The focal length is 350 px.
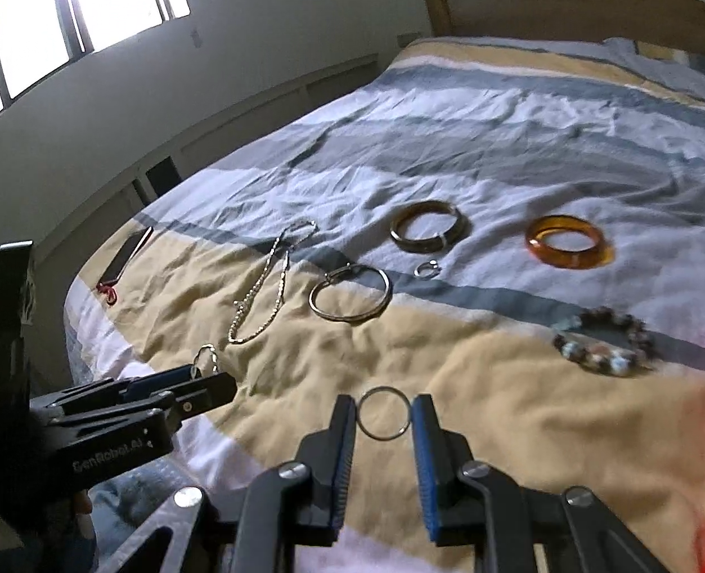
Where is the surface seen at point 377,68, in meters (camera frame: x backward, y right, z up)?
(-1.914, 0.125, 1.412)

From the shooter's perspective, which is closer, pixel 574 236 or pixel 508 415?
pixel 508 415

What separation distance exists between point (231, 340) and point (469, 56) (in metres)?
1.399

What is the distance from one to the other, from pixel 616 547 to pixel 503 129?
1.963 ft

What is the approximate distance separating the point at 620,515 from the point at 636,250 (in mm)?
233

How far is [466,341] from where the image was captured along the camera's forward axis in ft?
0.733

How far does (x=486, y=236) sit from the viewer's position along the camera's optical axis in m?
0.295

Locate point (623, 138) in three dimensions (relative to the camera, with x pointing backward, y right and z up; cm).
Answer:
(-41.4, 45.0, 26.8)

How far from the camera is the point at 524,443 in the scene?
147mm

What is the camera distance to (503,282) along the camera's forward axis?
25.1 cm

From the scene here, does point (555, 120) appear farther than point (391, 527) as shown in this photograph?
Yes

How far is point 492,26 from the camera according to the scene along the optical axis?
1271 mm

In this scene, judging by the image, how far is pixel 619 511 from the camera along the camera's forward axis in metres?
0.103

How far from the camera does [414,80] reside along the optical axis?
41.23 inches

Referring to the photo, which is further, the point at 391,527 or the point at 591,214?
the point at 591,214

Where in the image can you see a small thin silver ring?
(384, 438)

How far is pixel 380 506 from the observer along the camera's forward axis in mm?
149

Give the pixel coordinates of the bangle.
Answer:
(207,355)

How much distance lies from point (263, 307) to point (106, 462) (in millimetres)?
229
